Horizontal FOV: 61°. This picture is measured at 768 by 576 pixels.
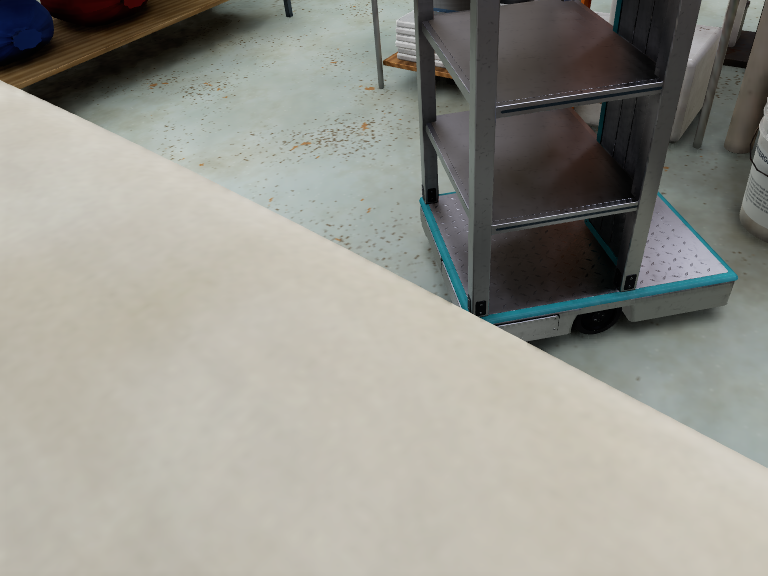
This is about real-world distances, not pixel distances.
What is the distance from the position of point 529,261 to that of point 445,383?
4.888 feet

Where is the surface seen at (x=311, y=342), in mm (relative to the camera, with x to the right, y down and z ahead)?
(-23, 17, 202)

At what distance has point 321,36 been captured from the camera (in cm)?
338.0

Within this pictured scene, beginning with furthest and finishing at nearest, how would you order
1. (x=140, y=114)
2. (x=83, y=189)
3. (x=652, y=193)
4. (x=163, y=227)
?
(x=140, y=114) > (x=652, y=193) > (x=83, y=189) > (x=163, y=227)

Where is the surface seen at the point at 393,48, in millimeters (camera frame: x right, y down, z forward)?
(46, -1167, 3175)

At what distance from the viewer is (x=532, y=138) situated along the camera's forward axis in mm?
1595

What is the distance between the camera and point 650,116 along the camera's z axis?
1255 mm

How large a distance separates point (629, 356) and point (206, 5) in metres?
2.695

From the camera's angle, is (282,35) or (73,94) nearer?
(73,94)

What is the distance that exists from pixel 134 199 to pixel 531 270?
1.408 meters

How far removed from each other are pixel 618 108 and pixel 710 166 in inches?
36.24

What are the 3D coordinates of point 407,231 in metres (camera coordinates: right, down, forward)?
(0.073, -0.174, 2.012)

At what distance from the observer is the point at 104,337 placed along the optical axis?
20.7 centimetres

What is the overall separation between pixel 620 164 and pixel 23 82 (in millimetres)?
2350

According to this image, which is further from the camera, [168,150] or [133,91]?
[133,91]

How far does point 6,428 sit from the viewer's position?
180 millimetres

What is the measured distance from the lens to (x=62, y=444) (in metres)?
0.175

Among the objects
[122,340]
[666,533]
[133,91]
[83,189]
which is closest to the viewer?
[666,533]

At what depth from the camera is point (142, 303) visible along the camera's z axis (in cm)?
22.0

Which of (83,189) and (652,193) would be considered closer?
(83,189)

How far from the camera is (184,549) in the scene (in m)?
0.149

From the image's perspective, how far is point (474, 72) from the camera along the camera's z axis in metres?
1.122

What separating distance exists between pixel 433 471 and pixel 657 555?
5.3 cm
